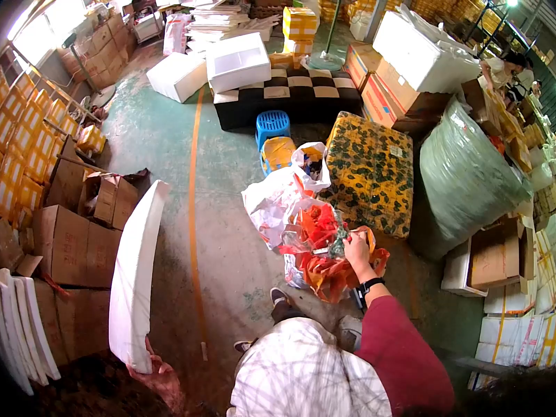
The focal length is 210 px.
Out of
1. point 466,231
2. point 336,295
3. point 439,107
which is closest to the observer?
point 336,295

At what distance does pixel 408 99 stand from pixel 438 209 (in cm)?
76.8

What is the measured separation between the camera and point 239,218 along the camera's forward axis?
1.52 metres

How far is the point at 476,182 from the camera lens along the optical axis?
0.76 metres

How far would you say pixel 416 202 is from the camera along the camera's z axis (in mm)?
1523

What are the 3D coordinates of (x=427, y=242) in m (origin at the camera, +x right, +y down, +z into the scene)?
(1.270, 0.298, 1.491)

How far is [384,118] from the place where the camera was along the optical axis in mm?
1318

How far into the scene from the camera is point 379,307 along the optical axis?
399mm

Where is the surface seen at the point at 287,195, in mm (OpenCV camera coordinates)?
(53, -67, 1138)

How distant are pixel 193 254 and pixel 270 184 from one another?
759 mm

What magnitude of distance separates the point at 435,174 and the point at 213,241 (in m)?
1.55

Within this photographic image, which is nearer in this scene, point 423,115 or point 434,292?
point 423,115

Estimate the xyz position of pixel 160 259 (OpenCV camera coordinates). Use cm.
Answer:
(-89.7, 38.9, 141.4)

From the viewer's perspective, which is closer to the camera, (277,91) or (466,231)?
(466,231)

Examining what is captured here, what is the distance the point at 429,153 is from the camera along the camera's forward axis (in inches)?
43.87

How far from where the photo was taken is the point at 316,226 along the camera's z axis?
794 mm

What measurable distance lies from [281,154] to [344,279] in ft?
3.11

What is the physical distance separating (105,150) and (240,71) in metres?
1.56

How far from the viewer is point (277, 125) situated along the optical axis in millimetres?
1531

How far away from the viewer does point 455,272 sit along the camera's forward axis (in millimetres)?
1265

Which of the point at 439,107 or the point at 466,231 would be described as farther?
the point at 439,107

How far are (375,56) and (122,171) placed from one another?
7.954 ft

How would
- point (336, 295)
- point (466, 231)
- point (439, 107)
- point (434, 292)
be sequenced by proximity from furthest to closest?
point (434, 292) → point (439, 107) → point (466, 231) → point (336, 295)
